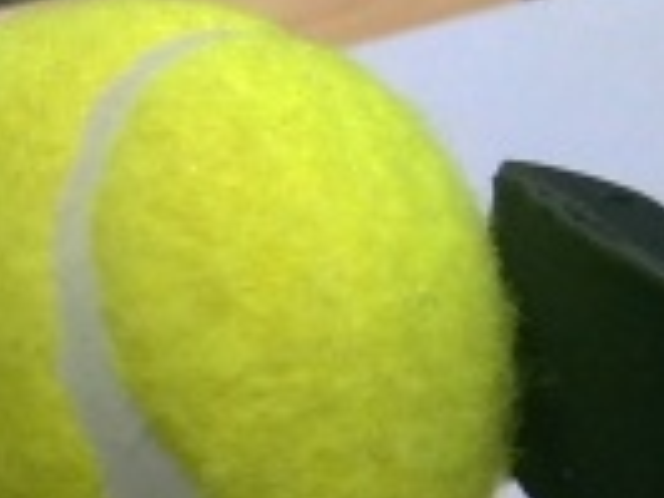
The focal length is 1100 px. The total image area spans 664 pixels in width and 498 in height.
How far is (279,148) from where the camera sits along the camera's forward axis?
0.296 ft

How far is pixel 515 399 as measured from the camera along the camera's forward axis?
0.107 metres

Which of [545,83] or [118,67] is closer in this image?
[118,67]

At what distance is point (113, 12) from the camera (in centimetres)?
9.8

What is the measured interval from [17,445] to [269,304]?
0.022 metres

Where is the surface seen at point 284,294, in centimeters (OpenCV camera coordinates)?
(-0.4, 0.3, 8.6)

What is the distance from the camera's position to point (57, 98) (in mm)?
88

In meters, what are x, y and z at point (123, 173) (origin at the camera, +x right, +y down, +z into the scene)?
(-0.016, -0.006, 0.085)

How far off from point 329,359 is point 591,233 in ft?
0.090

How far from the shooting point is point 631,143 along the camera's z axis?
47.2cm

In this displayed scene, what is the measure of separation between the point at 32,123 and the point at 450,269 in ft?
0.124

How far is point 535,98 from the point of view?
47.8 centimetres

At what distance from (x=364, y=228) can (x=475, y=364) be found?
0.056ft

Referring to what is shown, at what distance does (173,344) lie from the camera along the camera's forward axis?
3.23 inches

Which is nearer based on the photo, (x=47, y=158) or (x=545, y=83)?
(x=47, y=158)

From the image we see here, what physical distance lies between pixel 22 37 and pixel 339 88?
0.028 metres

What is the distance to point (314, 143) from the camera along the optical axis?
0.303 ft

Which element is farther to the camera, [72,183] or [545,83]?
[545,83]

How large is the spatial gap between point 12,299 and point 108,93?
0.76 inches

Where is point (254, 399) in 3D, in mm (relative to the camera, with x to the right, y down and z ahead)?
(-6, 11, 84)

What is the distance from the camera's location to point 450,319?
0.097m
